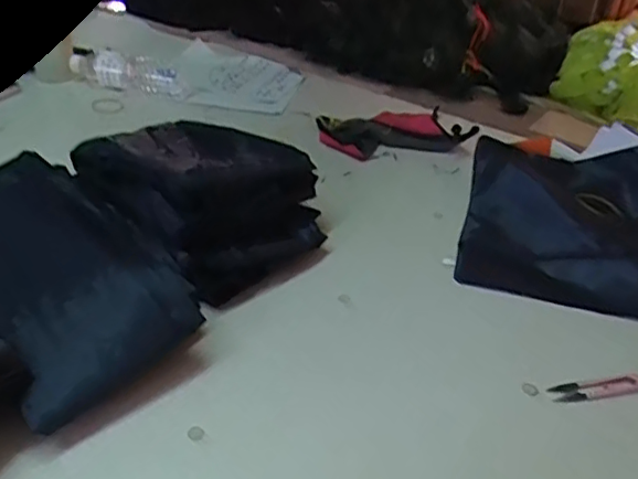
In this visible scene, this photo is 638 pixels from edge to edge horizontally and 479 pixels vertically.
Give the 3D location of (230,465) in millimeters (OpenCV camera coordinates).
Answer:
(-77, 196, 564)

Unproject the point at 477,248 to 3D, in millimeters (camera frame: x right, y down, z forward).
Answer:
(198, 12, 810)

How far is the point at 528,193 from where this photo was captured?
910mm

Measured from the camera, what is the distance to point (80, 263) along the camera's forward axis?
63.0 cm

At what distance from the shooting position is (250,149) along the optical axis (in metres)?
0.827

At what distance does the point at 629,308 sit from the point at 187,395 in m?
0.515

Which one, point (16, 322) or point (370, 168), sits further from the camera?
point (370, 168)

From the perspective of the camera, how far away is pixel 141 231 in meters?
0.710

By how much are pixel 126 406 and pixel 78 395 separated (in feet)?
0.191

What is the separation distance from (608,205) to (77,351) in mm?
718

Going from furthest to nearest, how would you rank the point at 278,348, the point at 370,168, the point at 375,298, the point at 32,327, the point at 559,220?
the point at 370,168 → the point at 559,220 → the point at 375,298 → the point at 278,348 → the point at 32,327

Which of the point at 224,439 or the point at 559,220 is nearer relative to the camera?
the point at 224,439

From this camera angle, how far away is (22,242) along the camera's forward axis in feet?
2.114

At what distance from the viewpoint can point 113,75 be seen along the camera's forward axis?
117.3cm

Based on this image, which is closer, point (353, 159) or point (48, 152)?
point (48, 152)

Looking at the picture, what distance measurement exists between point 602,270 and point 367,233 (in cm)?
29.0

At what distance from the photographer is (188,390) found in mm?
615

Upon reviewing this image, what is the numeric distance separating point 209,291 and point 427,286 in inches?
10.29

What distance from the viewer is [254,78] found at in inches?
50.16

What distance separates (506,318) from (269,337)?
279 millimetres

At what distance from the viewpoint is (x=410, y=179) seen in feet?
3.328

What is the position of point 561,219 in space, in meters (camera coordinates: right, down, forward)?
(0.325, -0.027, 0.869)

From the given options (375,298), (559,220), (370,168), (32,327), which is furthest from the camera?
(370,168)
